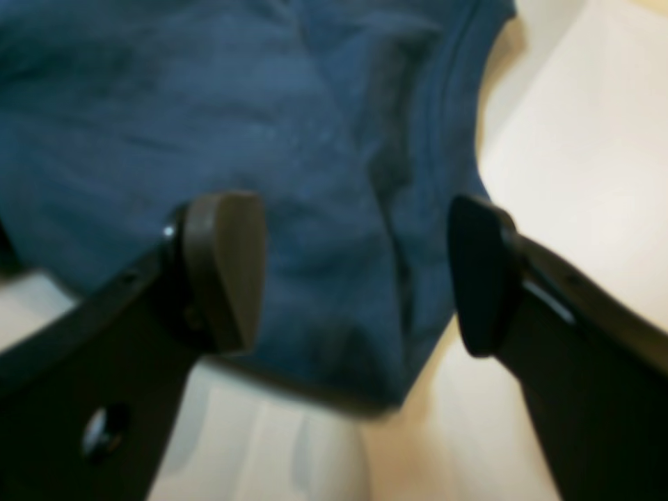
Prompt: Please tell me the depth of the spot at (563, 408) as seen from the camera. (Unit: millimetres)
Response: Maybe 67 millimetres.

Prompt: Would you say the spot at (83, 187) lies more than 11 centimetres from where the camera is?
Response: Yep

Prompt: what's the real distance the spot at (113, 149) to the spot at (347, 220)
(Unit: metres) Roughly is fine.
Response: Straight line: 0.10 metres.

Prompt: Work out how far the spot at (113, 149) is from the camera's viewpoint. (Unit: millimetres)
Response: The depth is 165 millimetres.

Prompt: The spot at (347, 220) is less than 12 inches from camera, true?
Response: Yep

